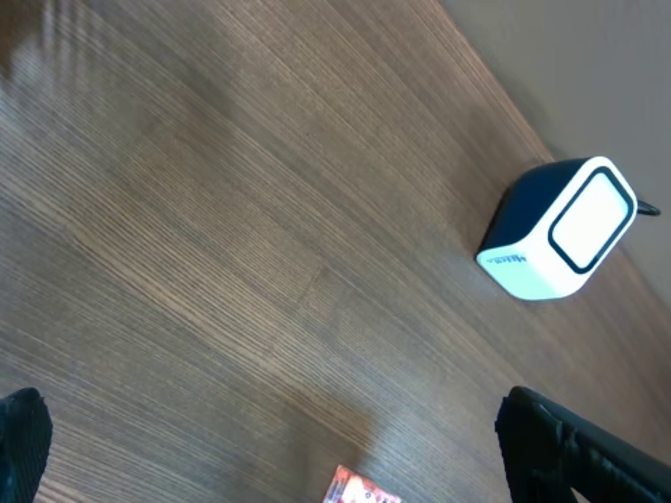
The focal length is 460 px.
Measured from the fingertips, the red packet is 31.3cm away.
